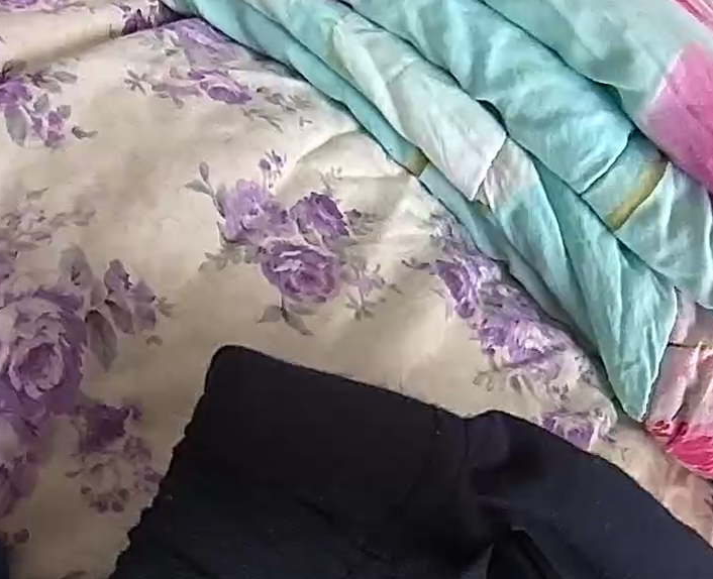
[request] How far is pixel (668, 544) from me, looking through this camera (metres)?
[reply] 0.111
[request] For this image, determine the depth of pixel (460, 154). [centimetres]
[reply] 20.9
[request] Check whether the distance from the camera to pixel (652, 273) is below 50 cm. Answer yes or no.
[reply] yes
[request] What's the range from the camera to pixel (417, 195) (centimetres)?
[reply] 20.8
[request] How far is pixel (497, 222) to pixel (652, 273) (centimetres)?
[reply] 5.9
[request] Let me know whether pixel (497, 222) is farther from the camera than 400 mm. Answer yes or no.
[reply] no
